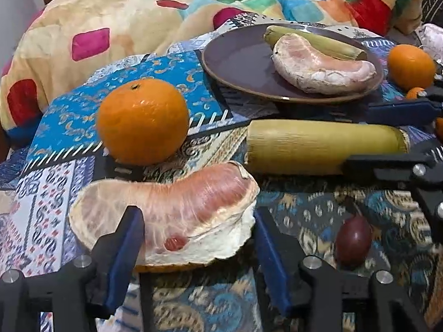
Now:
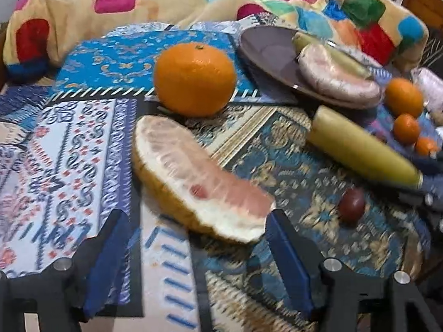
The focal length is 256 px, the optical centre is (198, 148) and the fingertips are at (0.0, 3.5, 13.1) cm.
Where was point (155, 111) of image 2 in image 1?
[112, 166]
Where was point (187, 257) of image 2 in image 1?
out of view
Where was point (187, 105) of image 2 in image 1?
[133, 156]
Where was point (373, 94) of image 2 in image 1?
[367, 76]
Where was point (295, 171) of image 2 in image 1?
[274, 207]
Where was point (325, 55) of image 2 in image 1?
[303, 45]
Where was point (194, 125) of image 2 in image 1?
[153, 174]
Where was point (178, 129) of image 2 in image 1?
[121, 190]
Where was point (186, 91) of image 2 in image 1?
[125, 143]
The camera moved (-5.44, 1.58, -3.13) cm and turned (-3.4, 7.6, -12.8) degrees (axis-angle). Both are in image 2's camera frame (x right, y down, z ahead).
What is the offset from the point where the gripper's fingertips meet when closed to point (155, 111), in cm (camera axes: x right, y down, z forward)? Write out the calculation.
In image 1: (112, 166)
Lens distortion: small
Corrected for the turn = (112, 166) rotated by (3.4, -7.6, 12.8) degrees = (72, 127)
Shift in x = 72 - 155 = -83 px
Pixels from centre = 72 - 198 = -126 px
Depth = (focal length × move right - pixels from centre × move ahead) / shift = (256 × (-5.44) - (-126) × (-3.13)) / (-83) = (-1392.64 - 394.38) / (-83) = -1787.02 / (-83) = 21.5 cm
Right of the camera = (x - centre x) × depth / focal length = (155 - 198) × 21.5 / 256 = -3.6 cm
Down from the camera = (y - centre y) × depth / focal length = (111 - 148) × 21.5 / 256 = -3.1 cm
From the fingertips = (right, down, depth) - fingertips = (-3.6, -3.1, 21.5) - (0.0, 3.5, 13.1) = (-3.6, -6.6, 8.4) cm
Would the fingertips close on that exact spot? no
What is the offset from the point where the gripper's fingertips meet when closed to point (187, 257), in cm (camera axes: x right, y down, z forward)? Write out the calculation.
In image 1: out of view, so can't triangulate
Estimated depth ≈ 13.0 cm
Right of the camera ≈ -0.6 cm
Down from the camera ≈ 5.9 cm
From the fingertips = (right, down, depth) - fingertips = (-0.6, 5.9, 13.0) - (0.0, 3.5, 13.1) = (-0.6, 2.4, -0.1) cm
Would the fingertips close on that exact spot? no
